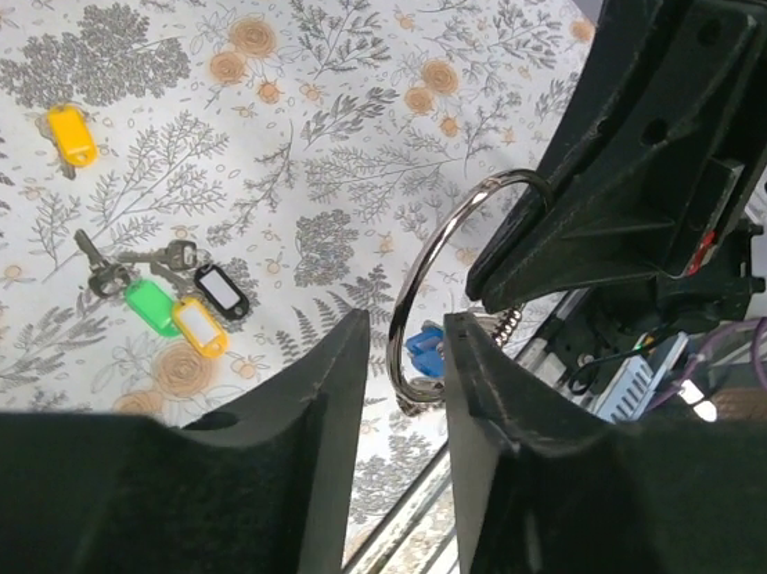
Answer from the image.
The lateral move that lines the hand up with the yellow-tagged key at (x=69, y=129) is 25 cm left.
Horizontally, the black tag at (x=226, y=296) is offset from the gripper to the left.
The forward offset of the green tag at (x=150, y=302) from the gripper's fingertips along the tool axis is 14 cm.
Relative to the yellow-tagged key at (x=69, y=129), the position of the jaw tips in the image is lower.
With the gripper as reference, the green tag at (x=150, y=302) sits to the left.
